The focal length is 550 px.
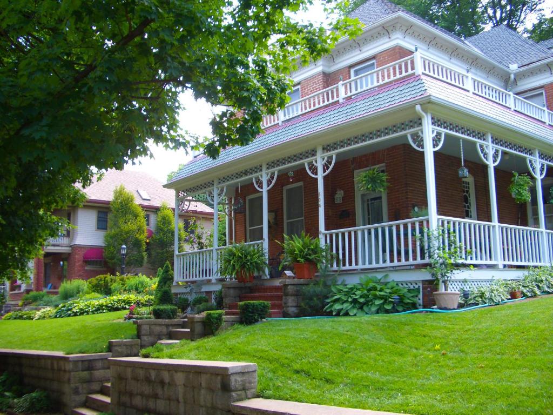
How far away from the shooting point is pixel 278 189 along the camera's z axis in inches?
674

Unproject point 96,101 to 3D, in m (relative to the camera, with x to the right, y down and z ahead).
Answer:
(-2.34, -1.38, 7.21)

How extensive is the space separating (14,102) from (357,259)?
28.2ft

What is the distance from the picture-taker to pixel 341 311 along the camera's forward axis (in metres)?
10.5

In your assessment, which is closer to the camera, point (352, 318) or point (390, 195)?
point (352, 318)

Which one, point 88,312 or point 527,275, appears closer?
point 527,275

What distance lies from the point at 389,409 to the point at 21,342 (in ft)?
39.1

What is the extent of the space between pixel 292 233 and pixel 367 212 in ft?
8.74

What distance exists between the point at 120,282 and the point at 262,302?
17919 millimetres

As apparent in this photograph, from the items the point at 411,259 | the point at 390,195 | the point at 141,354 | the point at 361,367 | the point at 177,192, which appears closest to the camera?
the point at 361,367

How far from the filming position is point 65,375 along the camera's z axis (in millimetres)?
9406

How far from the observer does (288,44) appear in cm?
992

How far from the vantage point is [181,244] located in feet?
104

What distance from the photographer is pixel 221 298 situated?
45.0ft

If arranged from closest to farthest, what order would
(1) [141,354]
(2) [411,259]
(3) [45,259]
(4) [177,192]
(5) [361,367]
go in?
(5) [361,367] < (1) [141,354] < (2) [411,259] < (4) [177,192] < (3) [45,259]

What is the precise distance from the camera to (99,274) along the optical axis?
1270 inches

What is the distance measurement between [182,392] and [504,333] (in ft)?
13.9

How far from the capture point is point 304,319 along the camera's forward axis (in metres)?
10.2

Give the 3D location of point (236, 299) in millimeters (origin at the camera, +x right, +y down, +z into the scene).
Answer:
(-936, 2172, 13047)

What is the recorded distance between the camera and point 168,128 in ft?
32.3

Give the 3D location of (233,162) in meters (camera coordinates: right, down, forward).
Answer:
(-1.18, -1.22, 15.16)

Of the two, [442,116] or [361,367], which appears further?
[442,116]

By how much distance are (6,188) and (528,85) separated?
1744 centimetres
